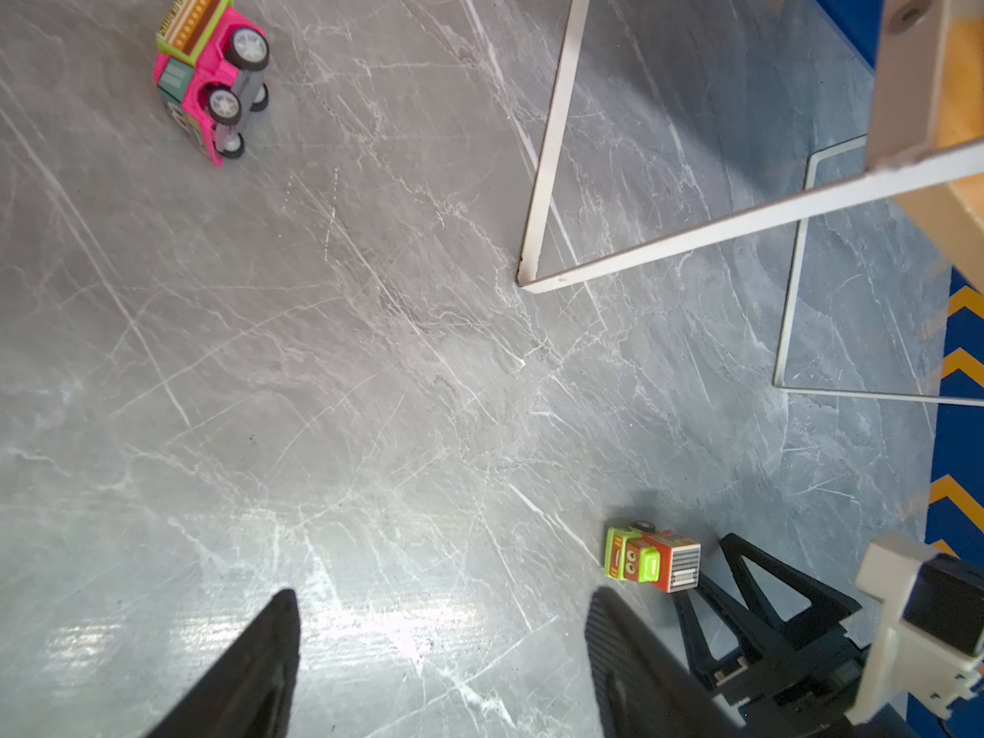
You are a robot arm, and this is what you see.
Query: From the tips of the fingers, how far forward along the approach axis is the car near (210,79), in millimeters?
Result: The forward offset of the car near (210,79) from the gripper's fingertips along the gripper's pointing direction is 116 mm.
Query: Side of the car near (210,79) with respect to the end effector: left or right?
Result: To center on the car near (210,79), the arm must translate left.
Query: Along the gripper frame's vertical axis, how far is the car near (210,79) from where the gripper points, in millimeters?
Result: In end-effector coordinates, the vertical delta from the gripper's pointing axis to the car near (210,79) is 106 mm up.
